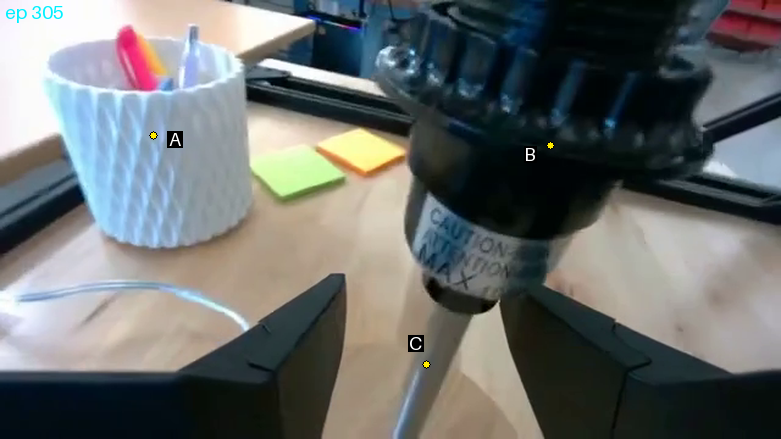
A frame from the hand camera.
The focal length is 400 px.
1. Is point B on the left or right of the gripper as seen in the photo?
Right.
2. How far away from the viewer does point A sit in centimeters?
23.7 centimetres.
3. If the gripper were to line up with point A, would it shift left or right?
Left.
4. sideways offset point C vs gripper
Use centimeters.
Left by 0.2 centimetres.
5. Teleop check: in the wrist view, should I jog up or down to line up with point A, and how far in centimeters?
Up by 2.5 centimetres.
